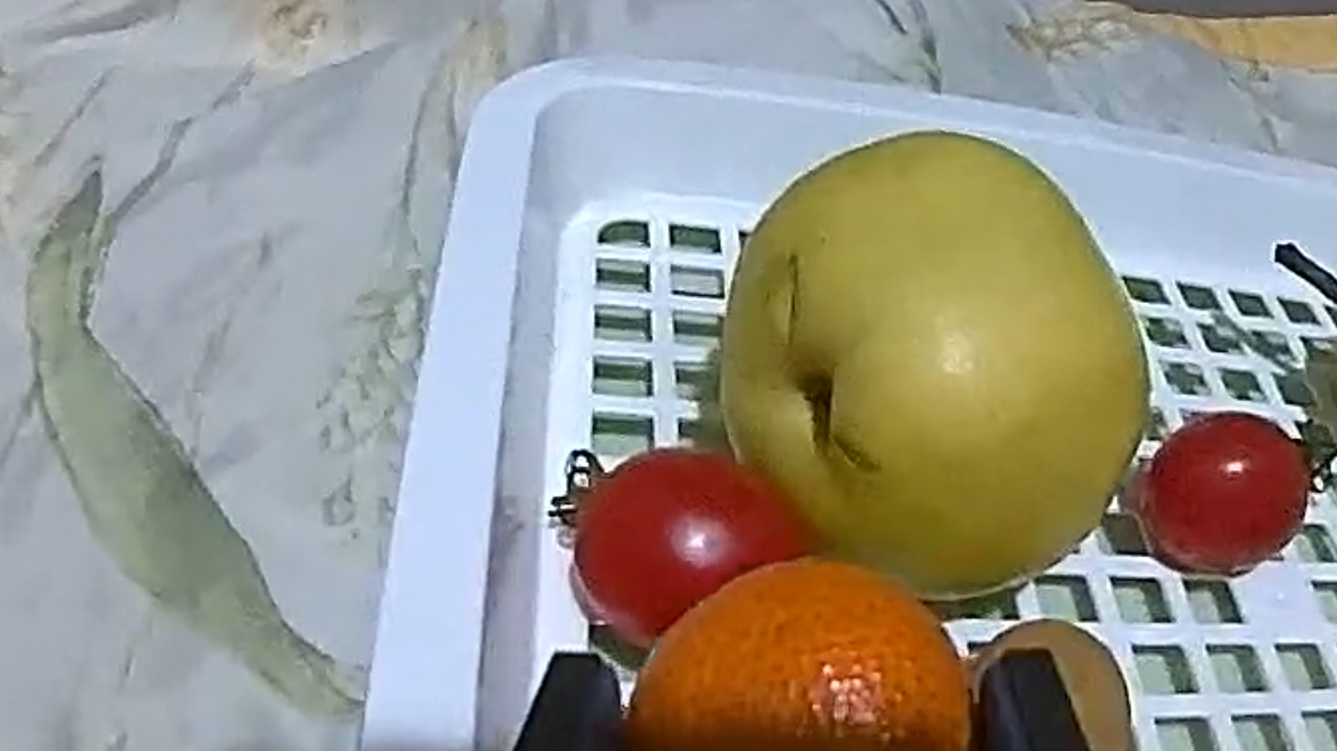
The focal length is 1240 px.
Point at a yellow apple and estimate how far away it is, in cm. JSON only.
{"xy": [929, 333], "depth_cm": 16.7}
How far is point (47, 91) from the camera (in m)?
0.256
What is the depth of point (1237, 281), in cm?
30.5
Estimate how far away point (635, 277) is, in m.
0.257
